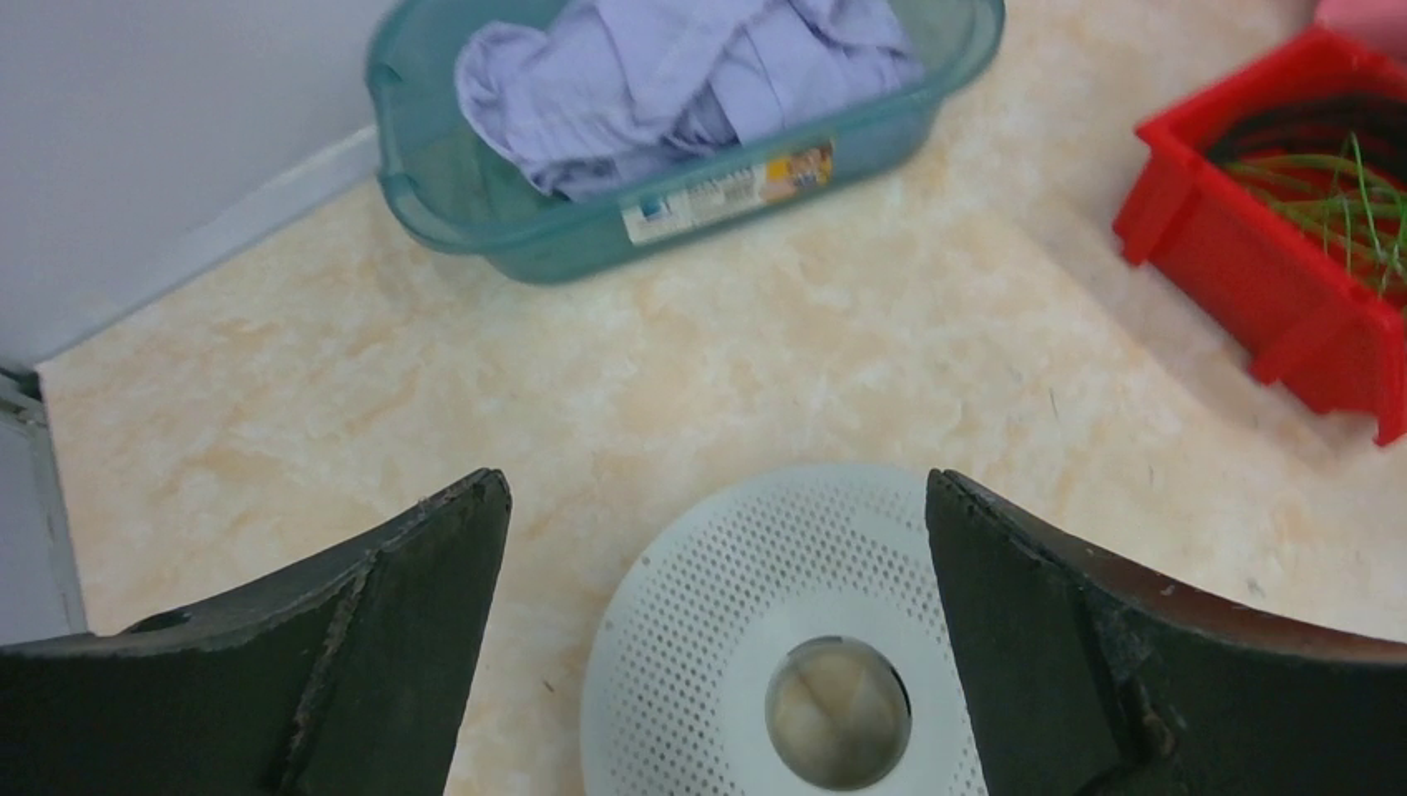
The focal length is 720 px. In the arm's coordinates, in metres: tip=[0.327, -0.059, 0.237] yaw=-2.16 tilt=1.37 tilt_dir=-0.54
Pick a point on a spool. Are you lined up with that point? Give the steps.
Spool: pixel (774, 689)
Spot straight below the gripper: (793, 629)
Gap right in the image ≈ -0.009 m
Gap up in the image ≈ -0.021 m
Image right, in the arm's axes = (cos(yaw), sin(yaw)) = (cos(-2.16), sin(-2.16)) = (-0.556, -0.831)
Image up, in the arm's axes = (-sin(yaw), cos(yaw)) = (0.831, -0.556)
Move = gap right × image right + gap up × image up = -0.009 × (-0.556, -0.831) + (-0.021) × (0.831, -0.556) = (-0.012, 0.019) m
Target = tip + move = (0.327, -0.059) + (-0.012, 0.019) = (0.315, -0.040) m
Length of the move = √((-0.012)² + 0.019²) = 0.022 m
Lined up (within 0.02 m)? 0.022 ≥ 0.02, so no
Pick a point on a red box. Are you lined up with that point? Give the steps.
Red box: pixel (1316, 327)
Spot straight below the gripper: (793, 629)
Gap right in the image ≈ 0.239 m
Gap up in the image ≈ 0.128 m
Image right, in the arm's axes = (cos(yaw), sin(yaw)) = (cos(-2.16), sin(-2.16)) = (-0.556, -0.831)
Image up, in the arm's axes = (-sin(yaw), cos(yaw)) = (0.831, -0.556)
Move = gap right × image right + gap up × image up = 0.239 × (-0.556, -0.831) + 0.128 × (0.831, -0.556) = (-0.027, -0.270) m
Target = tip + move = (0.327, -0.059) + (-0.027, -0.270) = (0.300, -0.329) m
Length of the move = √((-0.027)² + (-0.270)²) = 0.271 m
Lined up (within 0.02 m)? 0.271 ≥ 0.02, so no
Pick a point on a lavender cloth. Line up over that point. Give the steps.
Lavender cloth: pixel (657, 82)
Spot straight below the gripper: (793, 629)
Gap right in the image ≈ -0.061 m
Gap up in the image ≈ 0.302 m
Image right, in the arm's axes = (cos(yaw), sin(yaw)) = (cos(-2.16), sin(-2.16)) = (-0.556, -0.831)
Image up, in the arm's axes = (-sin(yaw), cos(yaw)) = (0.831, -0.556)
Move = gap right × image right + gap up × image up = -0.061 × (-0.556, -0.831) + 0.302 × (0.831, -0.556) = (0.285, -0.117) m
Target = tip + move = (0.327, -0.059) + (0.285, -0.117) = (0.612, -0.176) m
Length of the move = √(0.285² + (-0.117)²) = 0.308 m
Lined up before moving (within 0.02 m)? 0.308 ≥ 0.02, so no
